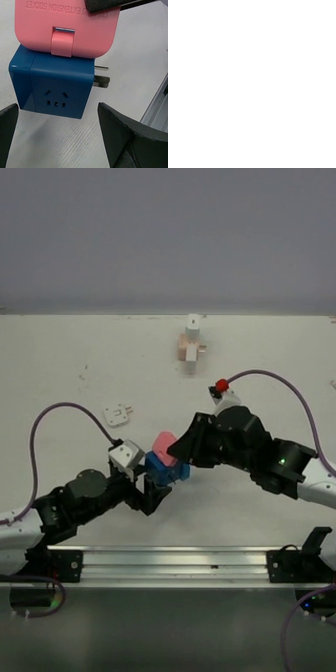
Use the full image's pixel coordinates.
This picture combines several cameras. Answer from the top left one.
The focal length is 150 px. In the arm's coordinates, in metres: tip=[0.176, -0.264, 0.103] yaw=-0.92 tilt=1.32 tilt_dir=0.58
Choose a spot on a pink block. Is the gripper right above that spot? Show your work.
Pink block: pixel (64, 19)
Where the gripper would land: (58, 105)
Offset right in the picture ≈ -0.015 m (measured parallel to the ground, though from here the point appears right of the landing spot)
Offset up in the picture ≈ 0.029 m
Picture right, in the arm's axes = (cos(yaw), sin(yaw)) = (cos(-0.92), sin(-0.92)) = (0.606, -0.796)
Picture up, in the arm's axes = (-sin(yaw), cos(yaw)) = (0.796, 0.606)
Move = offset right * picture right + offset up * picture up = -0.015 * (0.606, -0.796) + 0.029 * (0.796, 0.606) = (0.014, 0.030) m
Goal = tip + move = (0.176, -0.264) + (0.014, 0.030) = (0.190, -0.234) m
Length of the move = sqrt(0.014^2 + 0.030^2) = 0.033 m
Lined up (within 0.02 m)? 0.033 >= 0.02, so no
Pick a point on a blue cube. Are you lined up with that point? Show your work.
Blue cube: pixel (57, 85)
Where the gripper would land: (58, 105)
Offset right in the picture ≈ -0.012 m
Offset up in the picture ≈ -0.002 m
Picture right, in the arm's axes = (cos(yaw), sin(yaw)) = (cos(-0.92), sin(-0.92)) = (0.606, -0.796)
Picture up, in the arm's axes = (-sin(yaw), cos(yaw)) = (0.796, 0.606)
Move = offset right * picture right + offset up * picture up = -0.012 * (0.606, -0.796) + (-0.002) * (0.796, 0.606) = (-0.009, 0.008) m
Goal = tip + move = (0.176, -0.264) + (-0.009, 0.008) = (0.167, -0.256) m
Length of the move = sqrt((-0.009)^2 + 0.008^2) = 0.012 m
Lined up (within 0.02 m)? 0.012 < 0.02, so yes
